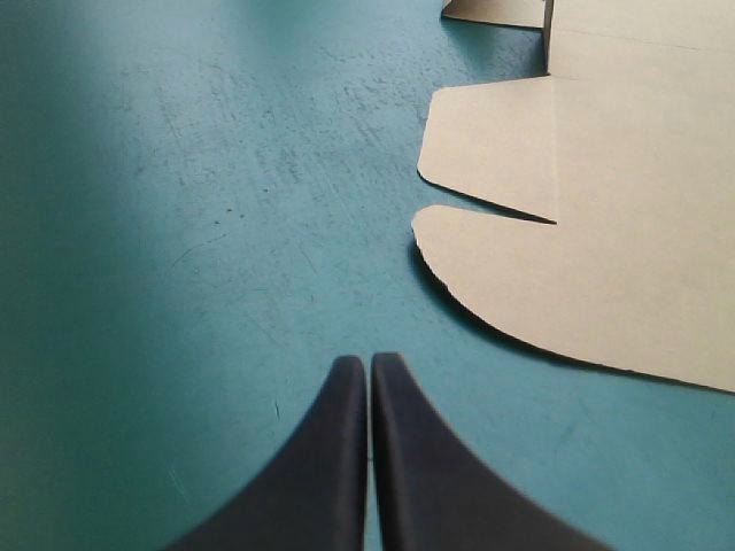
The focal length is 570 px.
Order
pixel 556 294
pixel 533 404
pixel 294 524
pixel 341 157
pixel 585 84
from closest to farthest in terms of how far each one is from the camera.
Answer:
pixel 294 524, pixel 533 404, pixel 556 294, pixel 341 157, pixel 585 84

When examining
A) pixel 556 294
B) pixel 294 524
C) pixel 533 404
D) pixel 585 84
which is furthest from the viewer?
pixel 585 84

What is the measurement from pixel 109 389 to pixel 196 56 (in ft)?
1.074

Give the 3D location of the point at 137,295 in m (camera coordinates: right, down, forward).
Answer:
(-0.133, 0.028, 0.335)

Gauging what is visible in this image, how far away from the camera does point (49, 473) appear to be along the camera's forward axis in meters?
0.267

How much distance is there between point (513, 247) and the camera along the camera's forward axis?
36.9cm

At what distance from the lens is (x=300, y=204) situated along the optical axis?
1.279 feet

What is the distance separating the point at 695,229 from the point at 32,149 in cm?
47.0

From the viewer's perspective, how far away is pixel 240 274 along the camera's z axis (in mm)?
347

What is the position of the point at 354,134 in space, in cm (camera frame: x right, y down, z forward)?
(-0.7, -8.8, 44.4)

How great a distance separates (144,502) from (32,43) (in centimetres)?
44.4

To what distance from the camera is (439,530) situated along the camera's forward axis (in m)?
0.061

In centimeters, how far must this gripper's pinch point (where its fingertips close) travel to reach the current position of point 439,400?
18.7

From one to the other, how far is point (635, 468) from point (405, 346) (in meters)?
0.126

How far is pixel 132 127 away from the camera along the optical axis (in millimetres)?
441

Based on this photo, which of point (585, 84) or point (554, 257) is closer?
point (554, 257)

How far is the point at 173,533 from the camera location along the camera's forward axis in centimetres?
25.2

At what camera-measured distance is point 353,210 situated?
1.274 feet

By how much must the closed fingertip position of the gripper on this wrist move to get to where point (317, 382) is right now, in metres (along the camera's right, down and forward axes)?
(-0.026, 0.040, 0.181)

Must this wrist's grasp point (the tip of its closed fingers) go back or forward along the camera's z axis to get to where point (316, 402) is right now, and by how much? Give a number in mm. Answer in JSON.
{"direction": "back", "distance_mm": 24}

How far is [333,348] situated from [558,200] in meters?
0.197

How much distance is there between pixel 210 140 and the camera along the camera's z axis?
434mm

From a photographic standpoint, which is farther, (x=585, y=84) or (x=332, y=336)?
(x=585, y=84)

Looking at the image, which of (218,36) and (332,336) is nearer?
(332,336)

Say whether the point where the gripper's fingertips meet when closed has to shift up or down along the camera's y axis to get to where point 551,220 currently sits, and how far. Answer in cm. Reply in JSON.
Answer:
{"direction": "up", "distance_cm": 4.9}

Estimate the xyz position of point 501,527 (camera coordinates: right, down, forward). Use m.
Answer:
(0.015, 0.030, 0.061)

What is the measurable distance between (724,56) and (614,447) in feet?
1.426
